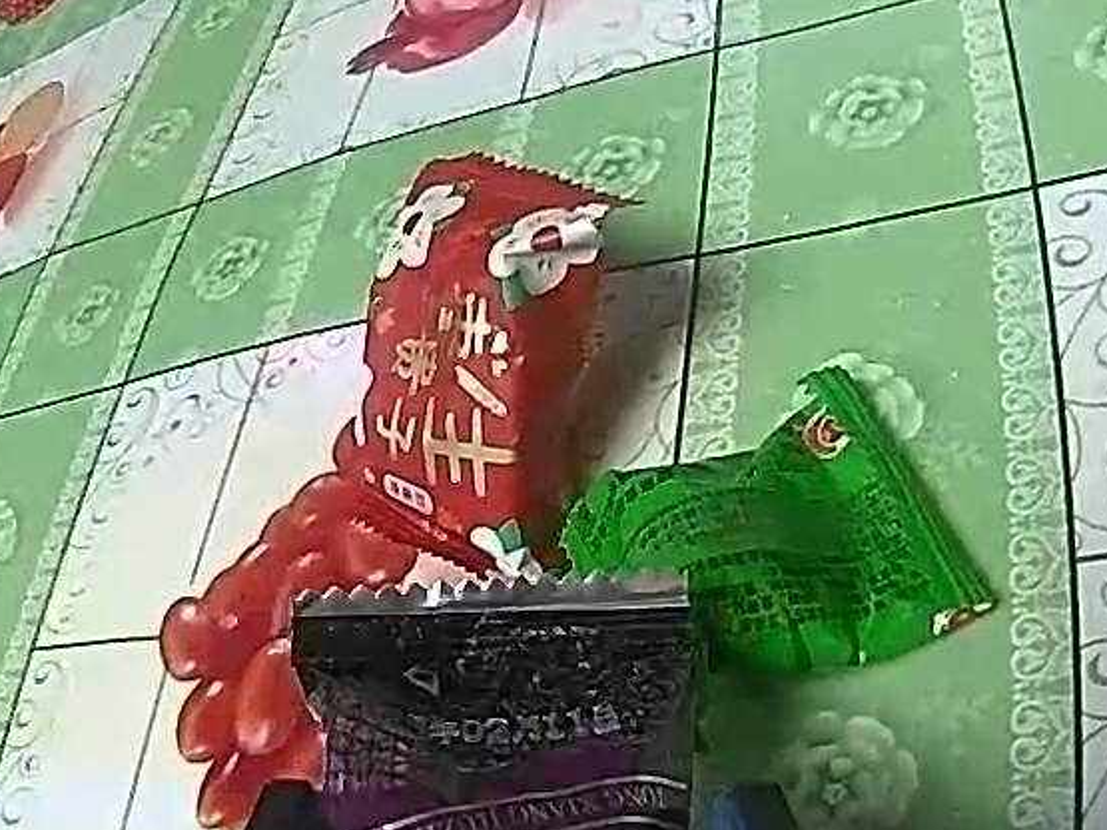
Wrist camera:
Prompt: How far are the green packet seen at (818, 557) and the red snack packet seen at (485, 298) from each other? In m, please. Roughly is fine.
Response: A string stretched from the green packet seen at (818, 557) to the red snack packet seen at (485, 298) would measure 0.06 m.

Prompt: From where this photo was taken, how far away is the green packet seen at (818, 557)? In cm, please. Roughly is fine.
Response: The distance from the camera to the green packet seen at (818, 557) is 16 cm.

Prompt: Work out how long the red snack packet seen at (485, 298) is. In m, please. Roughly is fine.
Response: Based on the photo, the length of the red snack packet seen at (485, 298) is estimated at 0.06 m.

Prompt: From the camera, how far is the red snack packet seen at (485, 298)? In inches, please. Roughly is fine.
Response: The red snack packet seen at (485, 298) is at a depth of 7 in.

